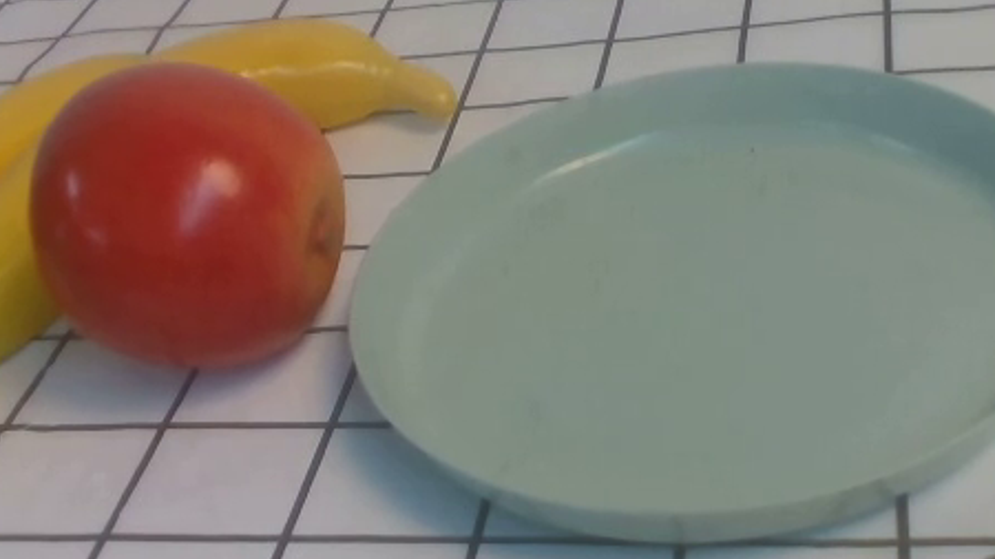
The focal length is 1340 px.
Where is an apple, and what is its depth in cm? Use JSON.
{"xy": [186, 193], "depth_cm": 32.8}
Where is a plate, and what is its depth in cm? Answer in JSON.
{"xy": [728, 303], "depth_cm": 36.4}
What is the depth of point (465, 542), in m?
0.320
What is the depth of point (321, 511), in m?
0.337
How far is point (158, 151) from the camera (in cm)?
32.9
